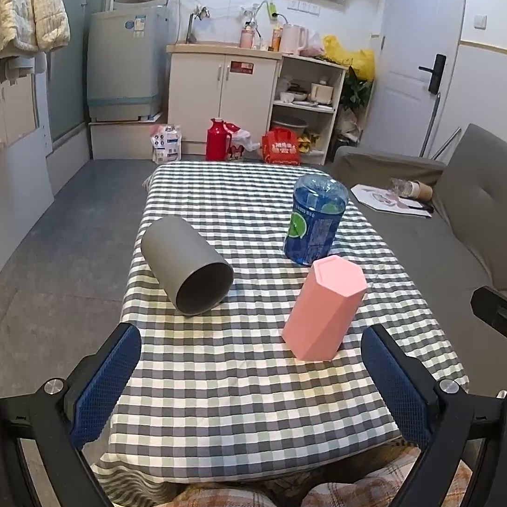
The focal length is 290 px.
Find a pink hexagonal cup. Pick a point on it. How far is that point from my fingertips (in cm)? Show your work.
Where the fingertips would meet: pixel (249, 321), depth ≈ 13.1 cm
Pink hexagonal cup: pixel (323, 307), depth ≈ 23.6 cm
Forward = object depth − fingertip depth = 23.6 − 13.1 = 10.5 cm
Right of the fingertips ≈ 6.3 cm
Down from the fingertips ≈ 1.7 cm
Straight-line distance = √(forward² + right² + down²) = √(10.5² + 6.3² + 1.7²) = 12.4 cm
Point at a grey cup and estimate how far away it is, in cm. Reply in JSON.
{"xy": [186, 264], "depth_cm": 27.0}
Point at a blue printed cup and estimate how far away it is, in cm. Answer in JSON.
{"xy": [316, 221], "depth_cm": 34.4}
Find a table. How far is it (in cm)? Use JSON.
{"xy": [260, 394], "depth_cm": 24.1}
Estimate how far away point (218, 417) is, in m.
0.218
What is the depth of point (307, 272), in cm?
38.4
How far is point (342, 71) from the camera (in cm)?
172.2
